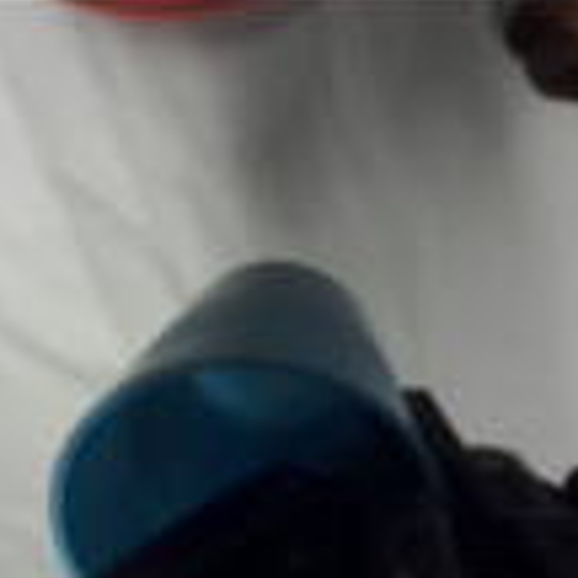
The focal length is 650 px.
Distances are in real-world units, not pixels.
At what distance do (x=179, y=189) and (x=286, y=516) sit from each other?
0.810 feet

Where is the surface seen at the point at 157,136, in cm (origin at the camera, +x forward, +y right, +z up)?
(32.0, -6.3, 7.3)

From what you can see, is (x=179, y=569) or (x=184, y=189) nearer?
(x=179, y=569)

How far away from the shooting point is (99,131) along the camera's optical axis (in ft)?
1.051

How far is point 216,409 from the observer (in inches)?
7.41

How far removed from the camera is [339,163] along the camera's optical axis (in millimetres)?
321

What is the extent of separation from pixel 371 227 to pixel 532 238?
81 mm

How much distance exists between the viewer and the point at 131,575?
0.090m

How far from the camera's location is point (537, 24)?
26.7 centimetres

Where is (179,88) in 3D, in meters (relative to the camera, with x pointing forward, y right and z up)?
(0.313, -0.052, 0.094)

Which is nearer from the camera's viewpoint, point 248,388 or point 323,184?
point 248,388

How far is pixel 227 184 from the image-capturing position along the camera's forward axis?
0.327 metres

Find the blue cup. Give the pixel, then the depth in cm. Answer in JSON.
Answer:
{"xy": [238, 436], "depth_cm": 18.6}

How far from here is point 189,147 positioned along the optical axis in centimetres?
32.1

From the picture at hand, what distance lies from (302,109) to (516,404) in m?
0.199

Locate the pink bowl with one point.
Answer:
(168, 8)

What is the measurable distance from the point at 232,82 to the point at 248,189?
50mm

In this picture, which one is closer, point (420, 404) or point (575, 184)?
point (420, 404)

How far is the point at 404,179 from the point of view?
12.70 inches
